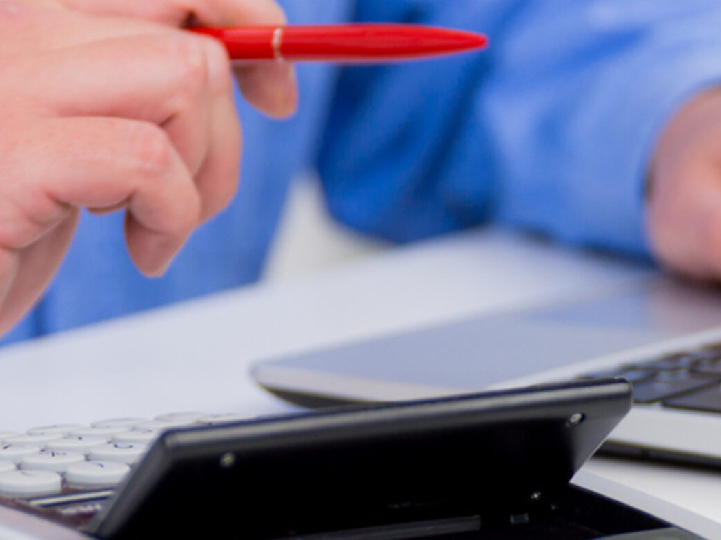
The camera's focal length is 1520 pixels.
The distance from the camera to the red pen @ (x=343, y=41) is 453 millimetres.
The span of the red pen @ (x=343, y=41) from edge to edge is 11 millimetres.
